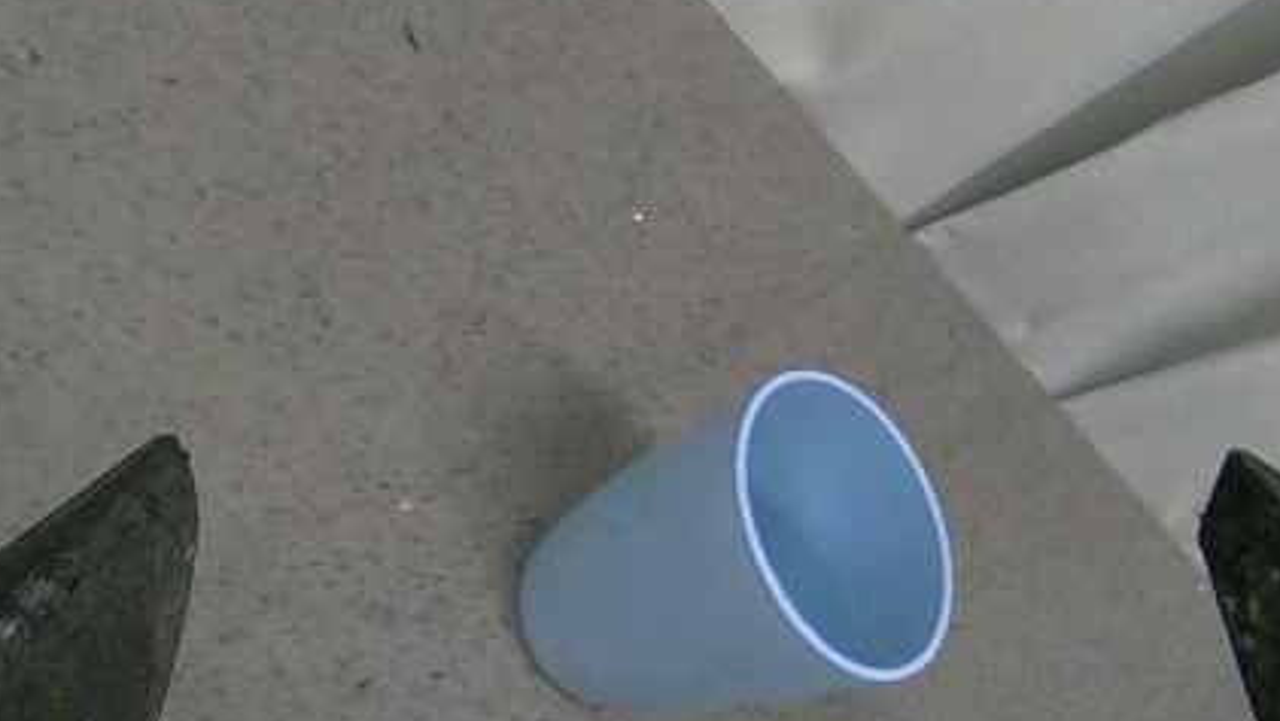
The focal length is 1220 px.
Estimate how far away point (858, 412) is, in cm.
32.6
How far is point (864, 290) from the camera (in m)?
0.558
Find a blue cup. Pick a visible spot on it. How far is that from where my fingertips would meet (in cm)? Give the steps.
Where the fingertips would meet: at (689, 524), depth ≈ 10.2 cm
Blue cup: at (761, 561), depth ≈ 27.0 cm
Ahead = object depth - fingertip depth = 27.0 - 10.2 = 16.8 cm
Right of the fingertips ≈ 3.1 cm
Down from the fingertips ≈ 4.4 cm
Total distance = sqrt(ahead^2 + right^2 + down^2) = sqrt(16.8^2 + 3.1^2 + 4.4^2) = 17.6 cm
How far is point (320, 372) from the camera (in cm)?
34.2
